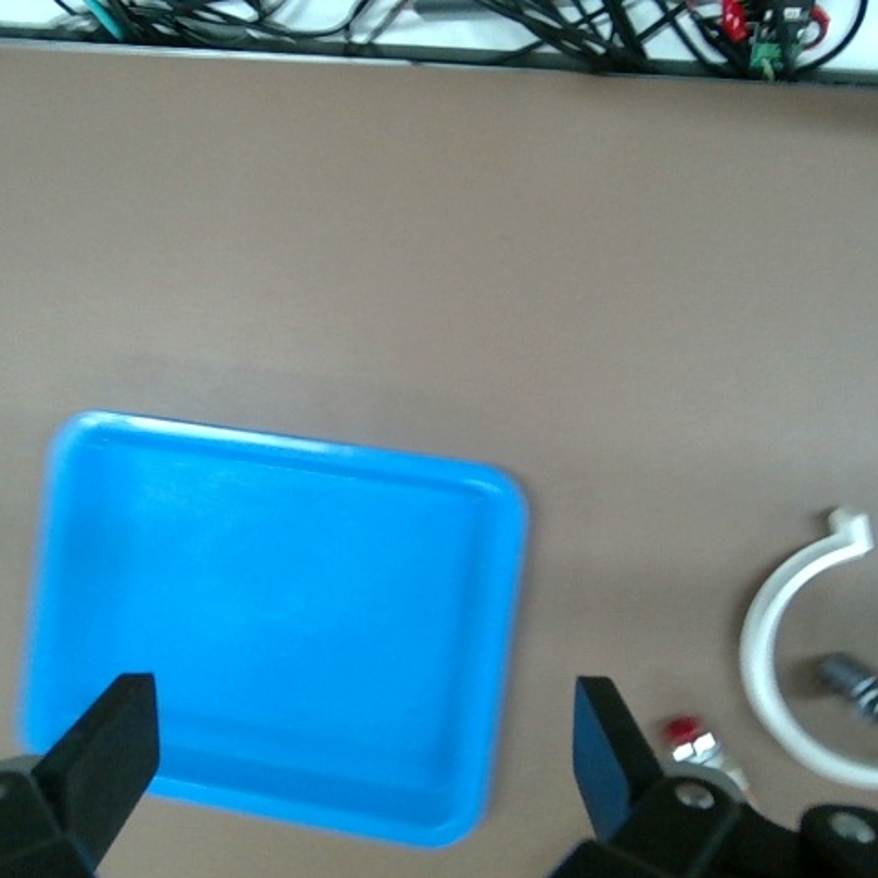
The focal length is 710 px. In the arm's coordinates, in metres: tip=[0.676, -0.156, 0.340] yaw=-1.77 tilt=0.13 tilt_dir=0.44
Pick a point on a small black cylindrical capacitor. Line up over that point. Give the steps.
Small black cylindrical capacitor: at (845, 675)
Spot straight below the gripper: (434, 542)
Offset right in the image: about 0.265 m
Offset up in the image: about -0.085 m
Image right, in the arm's axes = (cos(yaw), sin(yaw)) = (cos(-1.77), sin(-1.77)) = (-0.198, -0.980)
Image up, in the arm's axes = (-sin(yaw), cos(yaw)) = (0.980, -0.198)
Move = offset right * image right + offset up * image up = 0.265 * (-0.198, -0.980) + (-0.085) * (0.980, -0.198) = (-0.136, -0.243) m
Goal = tip + move = (0.676, -0.156) + (-0.136, -0.243) = (0.540, -0.399) m
Distance to move = sqrt((-0.136)^2 + (-0.243)^2) = 0.278 m
Already lined up (within 0.02 m)? 0.278 >= 0.02, so no
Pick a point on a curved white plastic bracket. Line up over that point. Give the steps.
Curved white plastic bracket: at (849, 540)
Spot straight below the gripper: (434, 542)
Offset right in the image: about 0.272 m
Offset up in the image: about 0.001 m
Image right, in the arm's axes = (cos(yaw), sin(yaw)) = (cos(-1.77), sin(-1.77)) = (-0.198, -0.980)
Image up, in the arm's axes = (-sin(yaw), cos(yaw)) = (0.980, -0.198)
Move = offset right * image right + offset up * image up = 0.272 * (-0.198, -0.980) + 0.001 * (0.980, -0.198) = (-0.053, -0.267) m
Goal = tip + move = (0.676, -0.156) + (-0.053, -0.267) = (0.623, -0.423) m
Distance to move = sqrt((-0.053)^2 + (-0.267)^2) = 0.272 m
Already lined up (within 0.02 m)? 0.272 >= 0.02, so no
